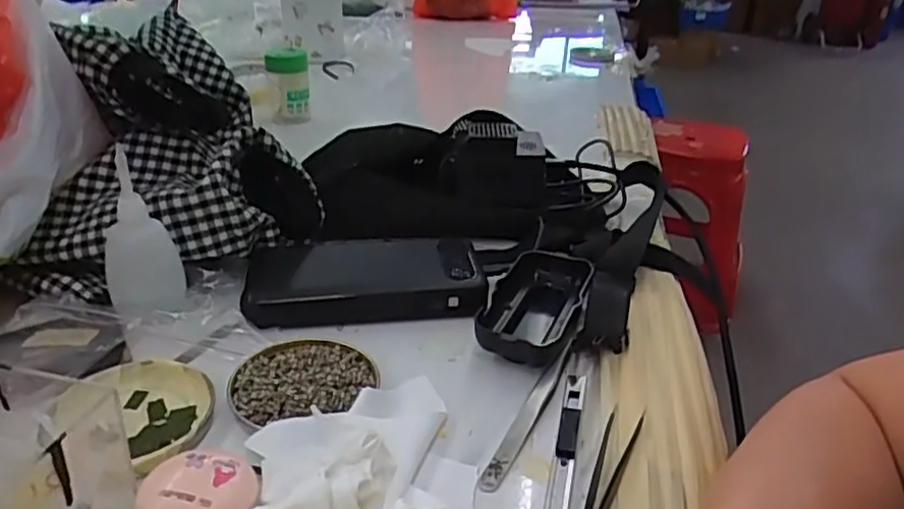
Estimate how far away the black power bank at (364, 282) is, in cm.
46.4
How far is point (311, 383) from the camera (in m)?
0.367
